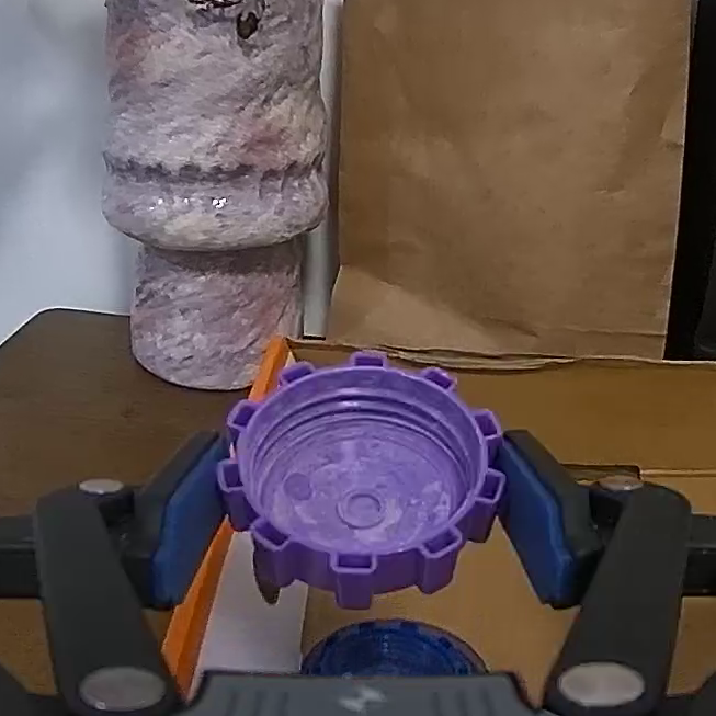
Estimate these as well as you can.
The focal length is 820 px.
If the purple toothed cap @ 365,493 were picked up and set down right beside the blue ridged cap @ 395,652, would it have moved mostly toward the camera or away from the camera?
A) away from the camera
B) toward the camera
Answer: A)
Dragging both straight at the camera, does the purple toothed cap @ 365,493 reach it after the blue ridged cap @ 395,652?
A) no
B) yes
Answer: A)
